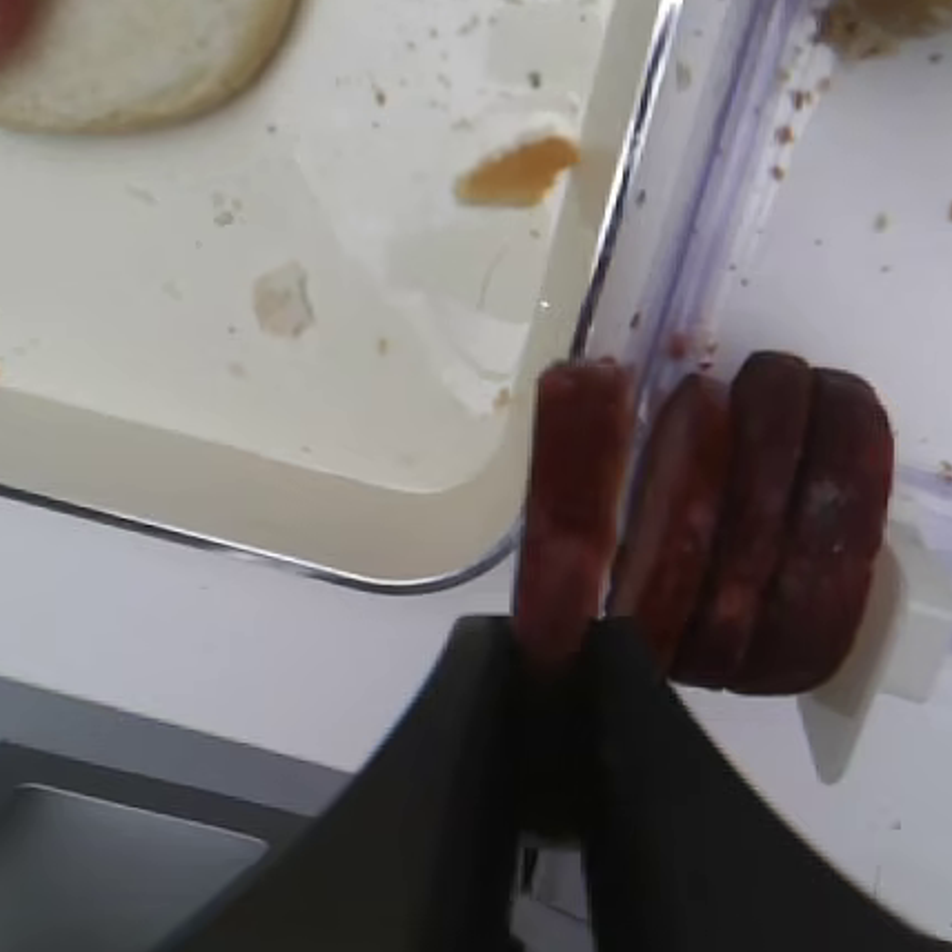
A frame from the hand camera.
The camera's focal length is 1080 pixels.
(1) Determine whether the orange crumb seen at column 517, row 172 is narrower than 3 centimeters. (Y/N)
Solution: Y.
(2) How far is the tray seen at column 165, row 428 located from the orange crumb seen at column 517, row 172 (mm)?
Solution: 90 millimeters.
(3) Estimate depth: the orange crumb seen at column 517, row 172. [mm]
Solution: 200 millimeters.
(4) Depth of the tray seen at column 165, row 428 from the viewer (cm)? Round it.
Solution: 22 centimeters.
